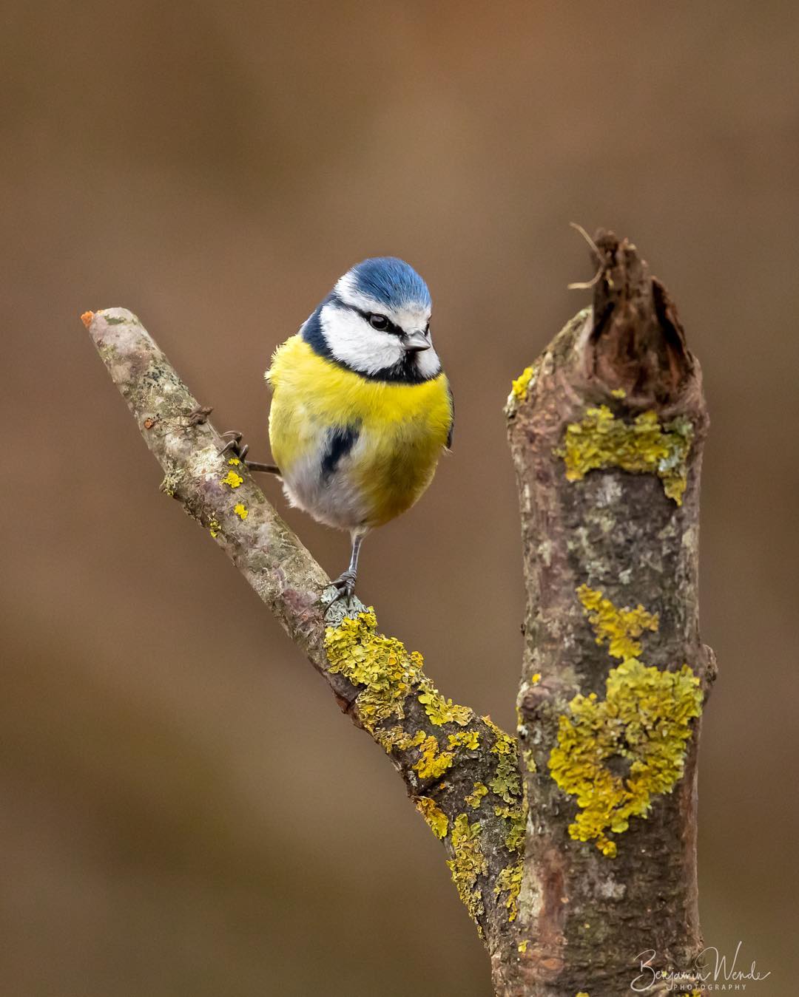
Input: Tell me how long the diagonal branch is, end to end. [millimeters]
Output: Looks like 160 mm.
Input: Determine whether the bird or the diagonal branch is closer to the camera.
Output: the diagonal branch
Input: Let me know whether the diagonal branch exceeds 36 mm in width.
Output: no
